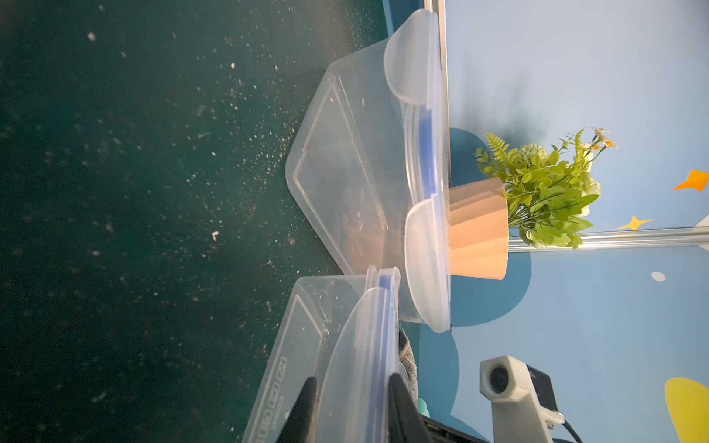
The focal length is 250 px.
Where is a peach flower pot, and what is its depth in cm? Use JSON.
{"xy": [478, 234], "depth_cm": 44.0}
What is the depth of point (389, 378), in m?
0.083
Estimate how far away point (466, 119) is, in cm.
54.9
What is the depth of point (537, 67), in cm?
45.6
